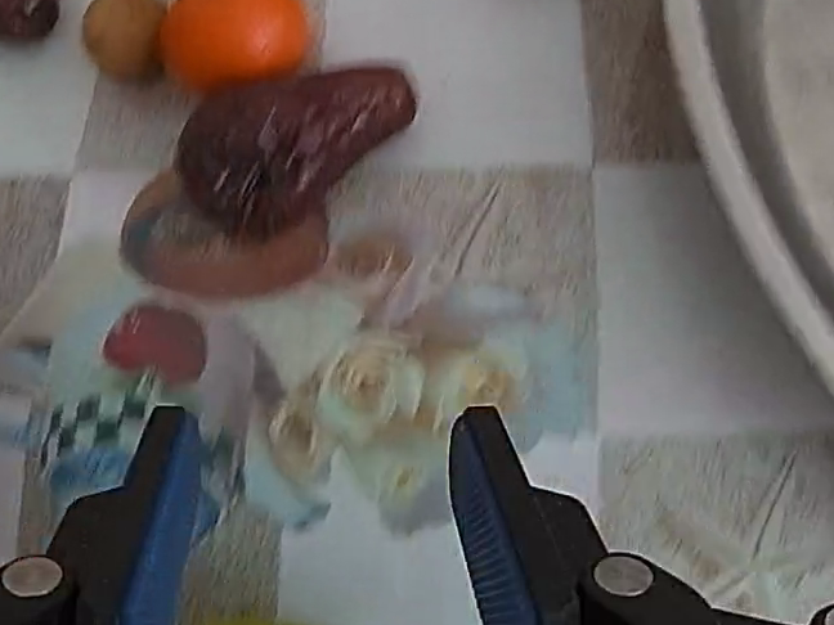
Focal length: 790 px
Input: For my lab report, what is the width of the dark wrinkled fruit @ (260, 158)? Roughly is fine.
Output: Measured across, the dark wrinkled fruit @ (260, 158) comes to 27 millimetres.
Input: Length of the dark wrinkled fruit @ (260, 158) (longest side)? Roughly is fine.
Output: The physical length of the dark wrinkled fruit @ (260, 158) comes to roughly 55 millimetres.
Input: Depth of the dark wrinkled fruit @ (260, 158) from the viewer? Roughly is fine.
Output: The dark wrinkled fruit @ (260, 158) sits 161 millimetres from the camera.
